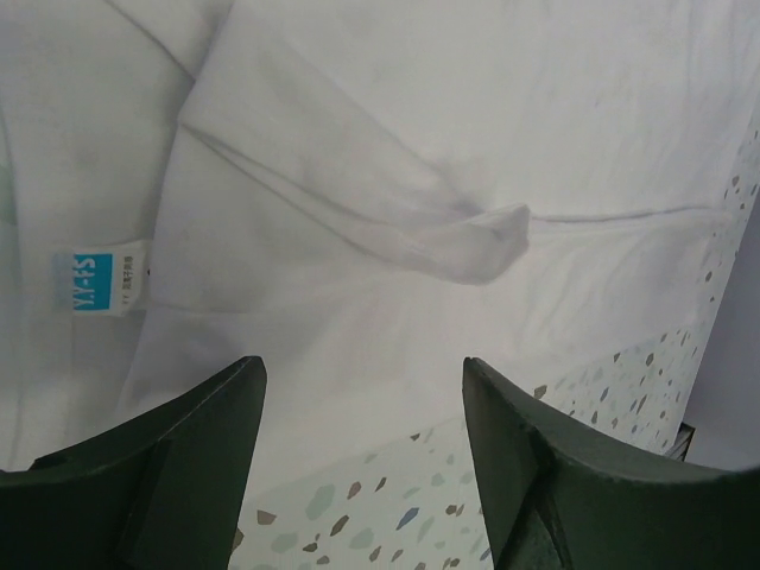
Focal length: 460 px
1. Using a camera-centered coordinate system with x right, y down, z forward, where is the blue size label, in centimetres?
(-9.2, -0.7, 14.3)
